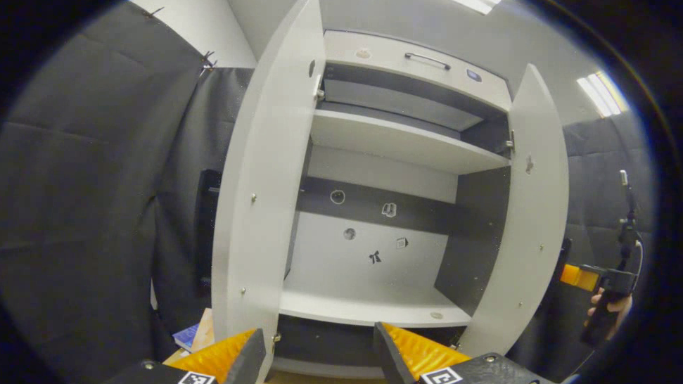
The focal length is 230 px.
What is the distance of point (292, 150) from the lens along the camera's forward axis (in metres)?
0.316

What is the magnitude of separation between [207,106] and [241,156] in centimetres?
109.3

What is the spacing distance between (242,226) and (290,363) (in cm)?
53.0

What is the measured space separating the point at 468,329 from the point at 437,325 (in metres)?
0.097

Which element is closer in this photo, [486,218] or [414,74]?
[414,74]

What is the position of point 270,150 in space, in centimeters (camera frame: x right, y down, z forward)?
(-7.1, -4.9, 21.9)

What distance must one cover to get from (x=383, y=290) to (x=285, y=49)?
28.30 inches

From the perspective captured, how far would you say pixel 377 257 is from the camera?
729 mm

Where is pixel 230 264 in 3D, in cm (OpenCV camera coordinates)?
(-8.7, 6.3, 15.3)

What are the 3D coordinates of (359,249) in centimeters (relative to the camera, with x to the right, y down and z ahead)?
(6.4, 21.5, 72.6)

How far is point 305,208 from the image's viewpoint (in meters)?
0.719

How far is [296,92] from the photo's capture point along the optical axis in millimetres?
272

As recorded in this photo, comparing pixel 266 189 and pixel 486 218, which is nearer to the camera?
pixel 266 189

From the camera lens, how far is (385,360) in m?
0.094

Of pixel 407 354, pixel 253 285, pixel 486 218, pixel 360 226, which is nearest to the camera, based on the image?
pixel 407 354

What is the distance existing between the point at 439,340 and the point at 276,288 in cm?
54.5

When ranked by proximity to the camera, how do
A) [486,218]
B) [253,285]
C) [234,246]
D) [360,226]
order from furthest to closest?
[360,226]
[486,218]
[253,285]
[234,246]

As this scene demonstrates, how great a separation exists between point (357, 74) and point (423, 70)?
17.3 centimetres

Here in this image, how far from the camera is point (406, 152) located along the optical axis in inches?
25.76

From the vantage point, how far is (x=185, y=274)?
0.787m

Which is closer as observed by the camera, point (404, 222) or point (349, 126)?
point (349, 126)

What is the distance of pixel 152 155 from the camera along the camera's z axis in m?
0.715

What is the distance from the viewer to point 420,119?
74.9cm
